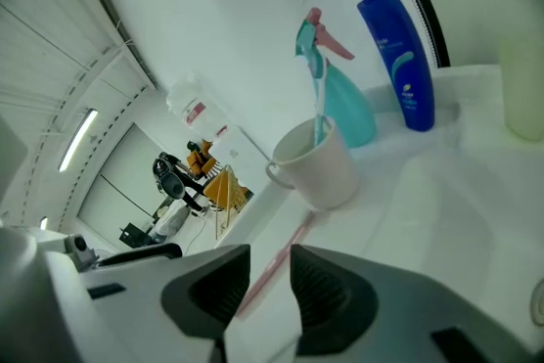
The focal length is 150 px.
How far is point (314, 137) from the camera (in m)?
0.19
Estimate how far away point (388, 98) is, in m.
0.20
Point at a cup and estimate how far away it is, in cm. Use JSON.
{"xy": [321, 172], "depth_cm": 14.7}
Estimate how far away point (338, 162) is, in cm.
14.7
